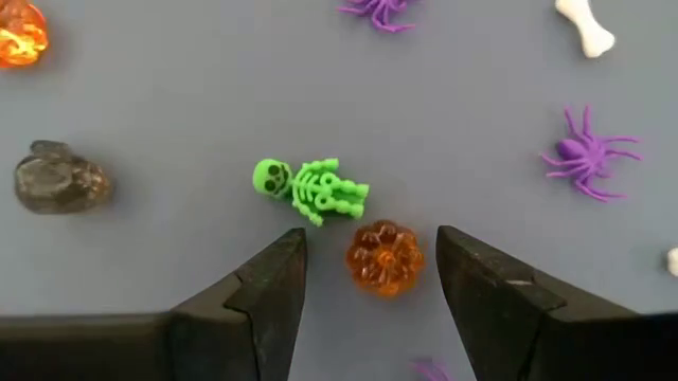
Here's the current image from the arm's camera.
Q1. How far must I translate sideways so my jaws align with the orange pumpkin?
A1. 0.4 cm right

